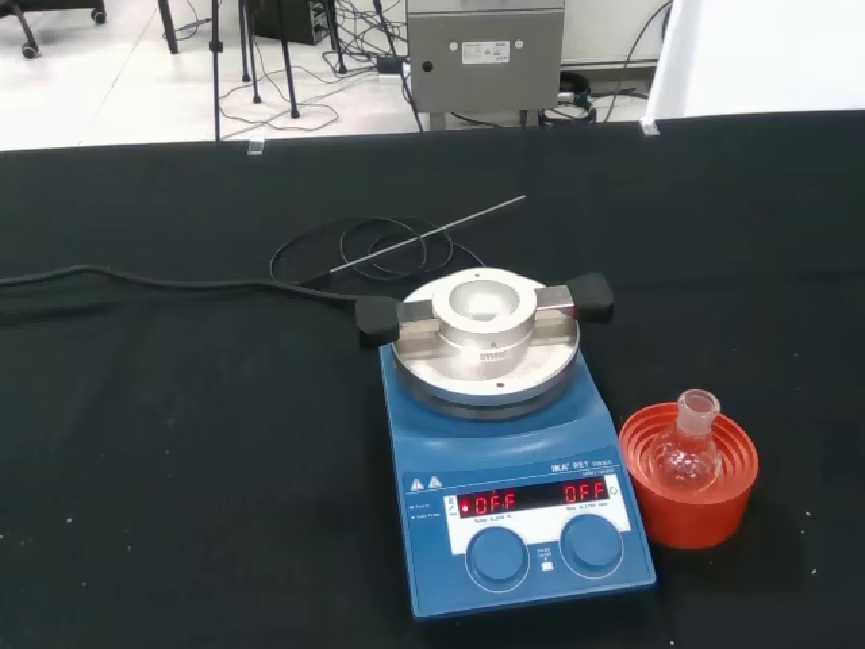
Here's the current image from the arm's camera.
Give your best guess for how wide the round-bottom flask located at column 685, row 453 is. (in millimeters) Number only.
41
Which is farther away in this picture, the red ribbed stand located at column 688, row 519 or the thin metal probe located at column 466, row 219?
thin metal probe
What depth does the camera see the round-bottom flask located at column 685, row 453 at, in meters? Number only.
0.574
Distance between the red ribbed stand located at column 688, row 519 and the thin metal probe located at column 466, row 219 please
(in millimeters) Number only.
441
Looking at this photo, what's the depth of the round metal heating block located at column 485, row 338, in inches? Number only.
22.9
